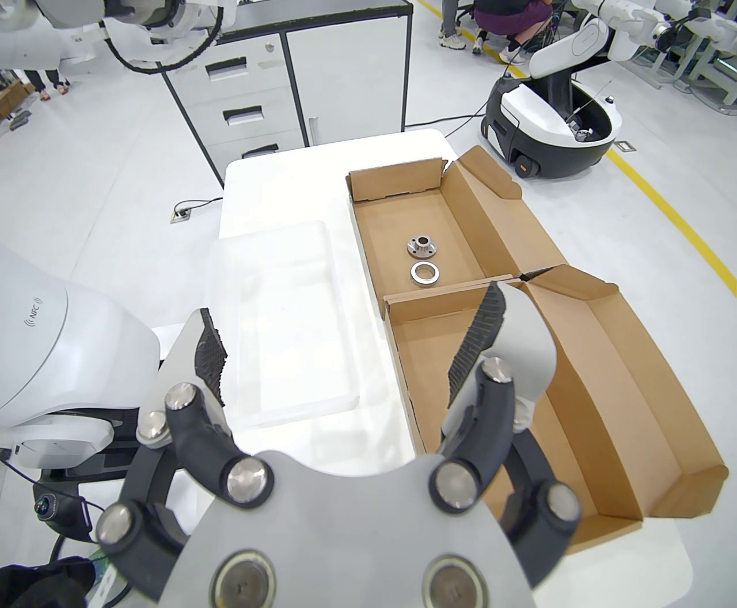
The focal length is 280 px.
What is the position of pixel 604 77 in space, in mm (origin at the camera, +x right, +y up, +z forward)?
(2307, 1980, 2275)

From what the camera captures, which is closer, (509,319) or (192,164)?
(509,319)

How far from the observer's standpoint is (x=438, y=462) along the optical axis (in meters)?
0.06

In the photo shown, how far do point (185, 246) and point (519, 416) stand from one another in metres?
1.76

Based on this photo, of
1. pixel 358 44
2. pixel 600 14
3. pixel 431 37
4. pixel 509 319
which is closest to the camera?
pixel 509 319

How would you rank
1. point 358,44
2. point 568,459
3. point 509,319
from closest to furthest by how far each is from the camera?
point 509,319 < point 568,459 < point 358,44

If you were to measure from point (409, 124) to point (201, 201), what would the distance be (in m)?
1.54

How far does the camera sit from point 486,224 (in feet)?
1.62

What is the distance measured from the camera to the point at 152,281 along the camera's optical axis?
1.40m

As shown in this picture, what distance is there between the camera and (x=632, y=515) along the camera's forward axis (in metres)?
0.26

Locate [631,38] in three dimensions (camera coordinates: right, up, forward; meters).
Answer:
(1.199, 1.096, 1.012)

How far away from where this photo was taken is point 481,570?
47 mm

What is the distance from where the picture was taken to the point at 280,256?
55.0 cm

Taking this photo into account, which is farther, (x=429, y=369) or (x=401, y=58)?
(x=401, y=58)

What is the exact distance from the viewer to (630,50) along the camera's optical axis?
1.06m

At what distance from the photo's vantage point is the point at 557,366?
362 millimetres

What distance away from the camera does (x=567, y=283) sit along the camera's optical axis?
1.455 ft

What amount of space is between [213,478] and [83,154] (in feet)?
10.38

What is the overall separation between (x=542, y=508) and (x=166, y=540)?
3.47 inches

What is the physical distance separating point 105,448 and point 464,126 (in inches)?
95.20

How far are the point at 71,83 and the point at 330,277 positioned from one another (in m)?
4.72

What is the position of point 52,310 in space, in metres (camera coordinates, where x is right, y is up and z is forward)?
(-0.394, -0.022, 0.346)
